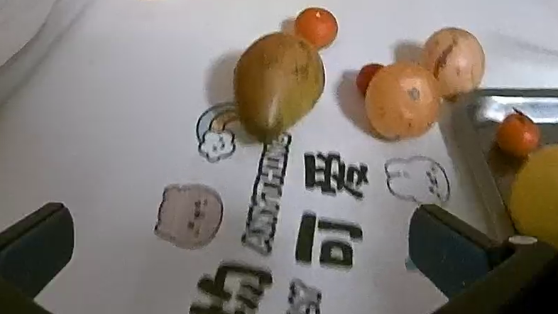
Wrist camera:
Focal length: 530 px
Q1. I need the actual distance from the speckled tan fruit seen at (452, 62) to the dimpled yellow lemon seen at (557, 198), not the on-screen one. Use cm. Roughly is fine.
A1. 13 cm

Q2. From this photo, how wide is the smooth olive-brown oval fruit seen at (278, 82)? Use cm. Roughly is fine.
A2. 6 cm

Q3. what is distance between the printed white tablecloth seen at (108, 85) and the smooth olive-brown oval fruit seen at (278, 82)
Use cm. Roughly is fine.
A3. 11 cm

Q4. What is the distance between the camera and the smooth olive-brown oval fruit seen at (278, 82)? Use cm. Roughly is fine.
A4. 28 cm

Q5. How far into the scene is the printed white tablecloth, counting from the camera? Use cm. Roughly is fine.
A5. 33 cm

Q6. From the camera, how far is the dimpled yellow lemon? Use cm. Roughly is fine.
A6. 23 cm

